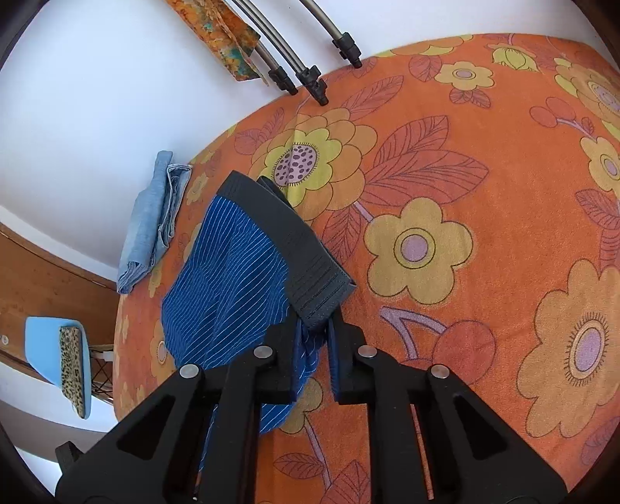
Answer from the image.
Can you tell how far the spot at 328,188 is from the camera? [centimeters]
19.7
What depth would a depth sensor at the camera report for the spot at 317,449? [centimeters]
11.5
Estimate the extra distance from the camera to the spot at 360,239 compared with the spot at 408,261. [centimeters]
2.4
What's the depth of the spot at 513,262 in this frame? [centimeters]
10.1
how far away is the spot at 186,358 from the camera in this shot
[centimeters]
18.7
